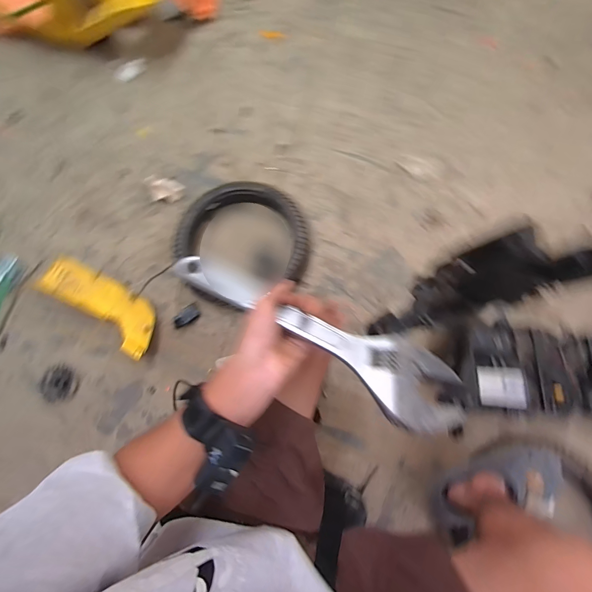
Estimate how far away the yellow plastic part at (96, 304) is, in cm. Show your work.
Opposite edges: (50, 264), (152, 338)
Actual span ≈ 32.9 cm
Apparent span = √((152 - 50)² + (338 - 264)²) = 126 px
Focal length ≈ 340 px
Distance from the camera = focal length · actual span / apparent span = 340 · 32.9 / 126 = 88.8 cm
